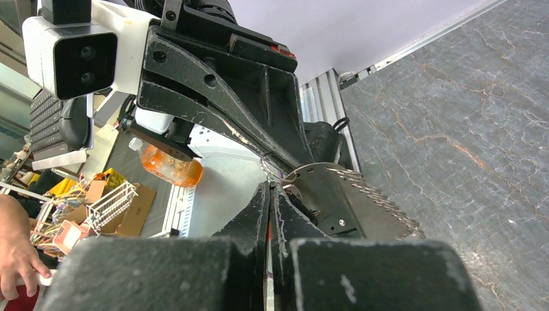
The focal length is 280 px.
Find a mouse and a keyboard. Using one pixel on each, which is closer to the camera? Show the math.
Mouse: at (73, 120), depth ~ 45.0 cm
Keyboard: at (48, 146), depth ~ 59.2 cm
Compare the depths: 45.0 < 59.2
Answer: mouse
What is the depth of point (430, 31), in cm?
58.9
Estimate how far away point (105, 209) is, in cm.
241.7
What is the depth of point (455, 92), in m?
0.463
